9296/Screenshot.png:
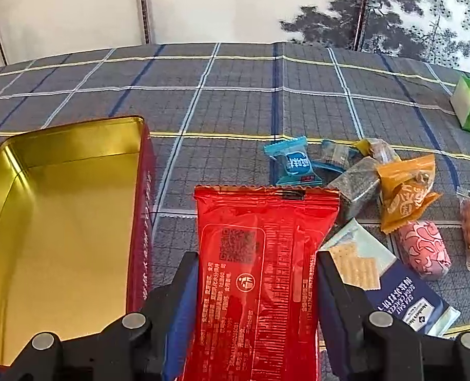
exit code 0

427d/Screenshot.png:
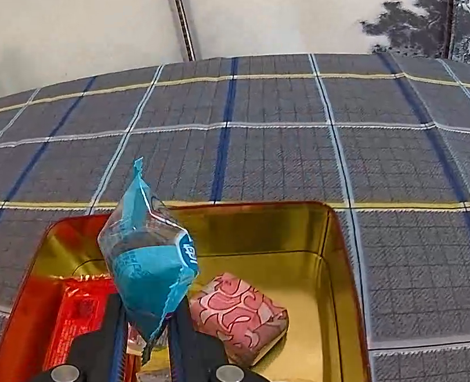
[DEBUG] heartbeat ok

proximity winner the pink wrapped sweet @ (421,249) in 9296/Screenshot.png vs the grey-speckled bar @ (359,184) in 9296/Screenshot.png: The pink wrapped sweet
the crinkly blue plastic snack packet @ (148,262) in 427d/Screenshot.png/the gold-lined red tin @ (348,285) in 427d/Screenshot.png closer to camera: The crinkly blue plastic snack packet
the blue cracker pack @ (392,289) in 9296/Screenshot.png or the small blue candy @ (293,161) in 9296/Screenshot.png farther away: The small blue candy
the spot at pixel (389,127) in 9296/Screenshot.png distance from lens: 36.3 cm
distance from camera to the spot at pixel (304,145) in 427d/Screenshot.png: 32.1 cm
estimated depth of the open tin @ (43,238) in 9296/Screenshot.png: 25.6 cm
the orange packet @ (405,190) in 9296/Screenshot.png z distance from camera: 24.9 cm
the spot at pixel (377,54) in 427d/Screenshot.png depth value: 46.0 cm
